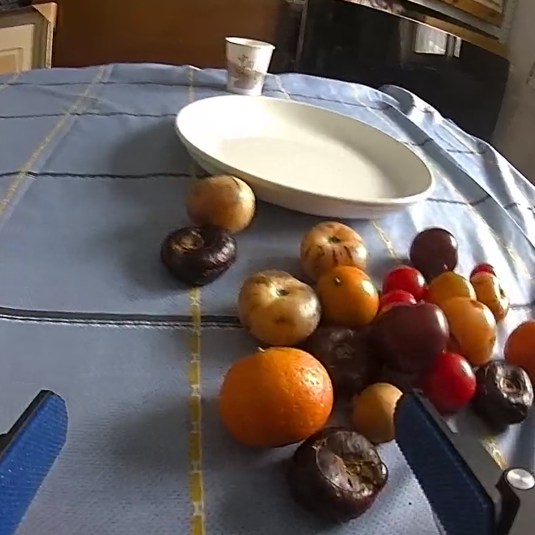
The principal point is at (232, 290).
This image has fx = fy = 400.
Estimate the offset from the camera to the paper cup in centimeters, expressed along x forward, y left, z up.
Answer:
(53.2, -2.7, 34.1)
